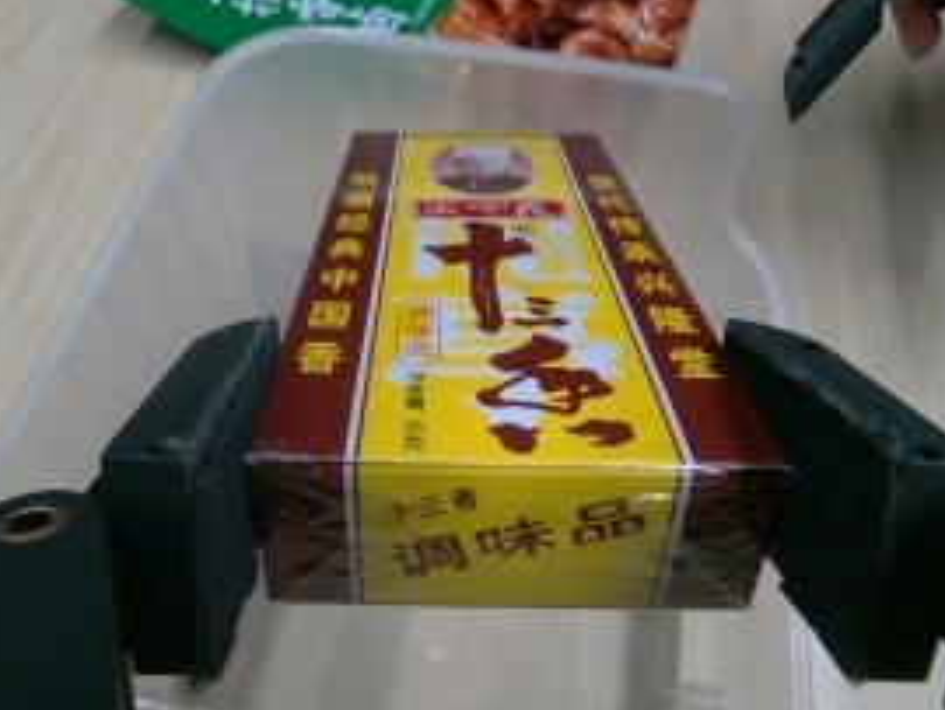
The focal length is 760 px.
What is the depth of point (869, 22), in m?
0.227
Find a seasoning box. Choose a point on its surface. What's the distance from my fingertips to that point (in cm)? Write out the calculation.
Where the fingertips would meet: pixel (498, 375), depth ≈ 11.4 cm
Seasoning box: pixel (512, 456), depth ≈ 7.7 cm
Forward = object depth - fingertip depth = 7.7 - 11.4 = -3.7 cm
Right of the fingertips ≈ -0.2 cm
Down from the fingertips ≈ 0.6 cm
Straight-line distance = √(forward² + right² + down²) = √((-3.7)² + (-0.2)² + 0.6²) = 3.8 cm
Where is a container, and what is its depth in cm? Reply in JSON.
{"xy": [348, 673], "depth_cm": 18.9}
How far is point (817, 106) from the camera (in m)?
0.303
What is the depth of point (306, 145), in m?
0.199
